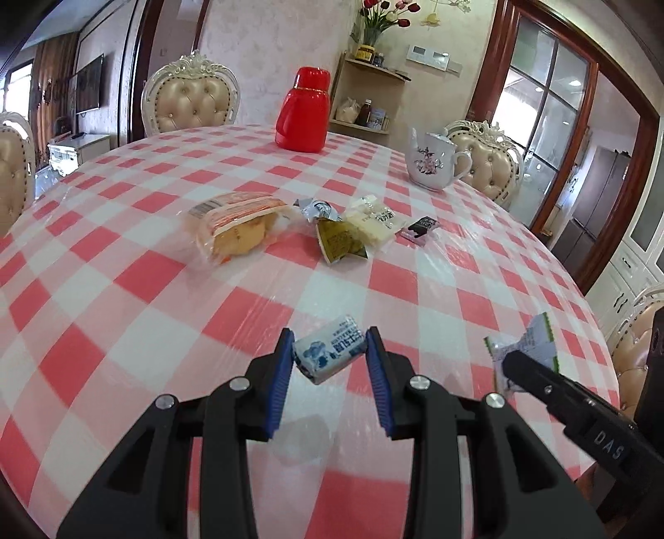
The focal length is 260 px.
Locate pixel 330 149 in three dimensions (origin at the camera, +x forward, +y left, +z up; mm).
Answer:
(706, 2, 373)

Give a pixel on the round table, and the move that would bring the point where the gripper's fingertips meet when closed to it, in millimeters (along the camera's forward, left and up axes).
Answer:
(125, 290), offset (41, 181, 19)

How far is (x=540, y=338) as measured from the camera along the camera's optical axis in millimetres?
117

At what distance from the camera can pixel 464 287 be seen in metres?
0.296

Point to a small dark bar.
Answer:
(420,229)

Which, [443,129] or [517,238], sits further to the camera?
[443,129]

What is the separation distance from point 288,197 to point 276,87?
117.5cm

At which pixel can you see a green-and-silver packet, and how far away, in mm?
[338,241], 261 mm

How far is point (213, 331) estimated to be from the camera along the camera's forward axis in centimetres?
17.2

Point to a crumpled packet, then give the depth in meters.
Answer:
[529,346], 0.121 meters

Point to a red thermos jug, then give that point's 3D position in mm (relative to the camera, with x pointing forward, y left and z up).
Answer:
(305, 112), at (543, 64, 398)

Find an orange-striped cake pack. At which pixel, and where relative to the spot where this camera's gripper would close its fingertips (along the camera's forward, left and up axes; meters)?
(237, 226), offset (0.077, 0.081, 0.075)

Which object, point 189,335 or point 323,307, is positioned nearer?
point 189,335

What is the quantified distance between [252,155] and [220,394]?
0.559 m

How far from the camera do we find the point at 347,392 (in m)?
0.161

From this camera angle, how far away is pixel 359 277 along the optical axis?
262 millimetres

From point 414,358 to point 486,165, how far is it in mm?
1369

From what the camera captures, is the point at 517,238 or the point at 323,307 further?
the point at 517,238

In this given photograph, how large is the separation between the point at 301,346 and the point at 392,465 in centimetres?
10.2

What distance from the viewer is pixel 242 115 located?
124.4cm

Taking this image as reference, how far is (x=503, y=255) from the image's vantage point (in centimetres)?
41.8

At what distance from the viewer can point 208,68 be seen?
881 mm

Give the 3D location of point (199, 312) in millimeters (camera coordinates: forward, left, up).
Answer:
(181, 103, -31)
